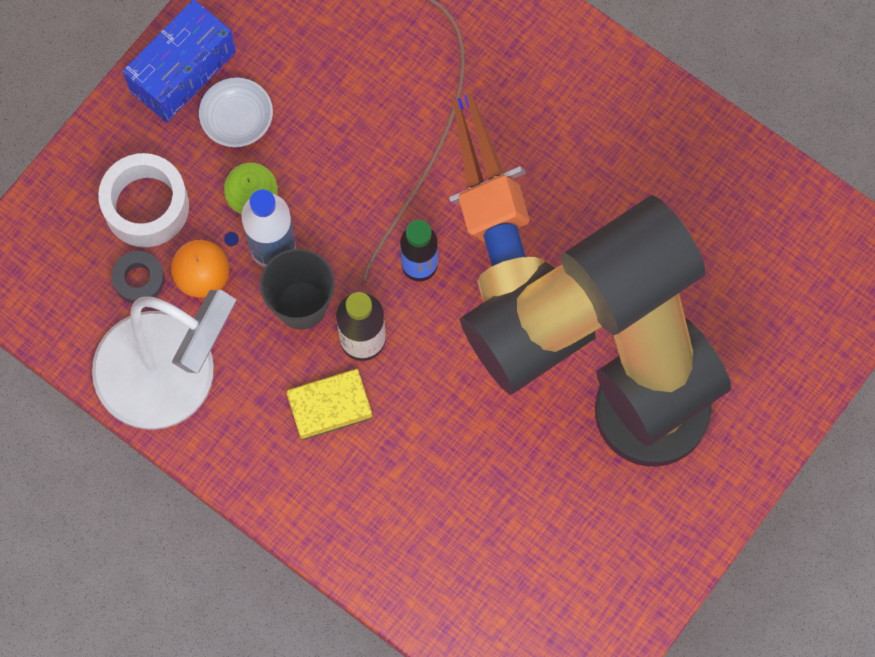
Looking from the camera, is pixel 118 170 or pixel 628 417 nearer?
pixel 628 417

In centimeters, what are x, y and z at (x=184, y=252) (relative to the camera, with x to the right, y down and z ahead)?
(-30.7, -9.1, 276.8)

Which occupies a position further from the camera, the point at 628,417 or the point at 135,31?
the point at 135,31

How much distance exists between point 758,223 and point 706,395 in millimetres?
332

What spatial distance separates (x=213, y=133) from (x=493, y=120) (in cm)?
35.1

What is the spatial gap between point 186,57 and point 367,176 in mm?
268

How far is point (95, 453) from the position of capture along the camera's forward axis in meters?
3.432

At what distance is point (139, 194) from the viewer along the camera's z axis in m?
2.851

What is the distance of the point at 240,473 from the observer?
2.757 metres

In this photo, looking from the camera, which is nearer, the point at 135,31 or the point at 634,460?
the point at 634,460

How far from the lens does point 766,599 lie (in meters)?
3.373

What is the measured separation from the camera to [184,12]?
2.838 m

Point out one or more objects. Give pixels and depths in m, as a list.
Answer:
- bottle (267, 226): 2.694 m

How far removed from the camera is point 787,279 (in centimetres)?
282.1

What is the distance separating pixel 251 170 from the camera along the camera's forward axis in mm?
2798

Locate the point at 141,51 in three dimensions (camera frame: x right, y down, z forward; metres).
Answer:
(-0.365, -0.342, 2.824)

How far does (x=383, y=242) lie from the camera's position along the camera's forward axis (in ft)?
9.285

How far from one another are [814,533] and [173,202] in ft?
3.813
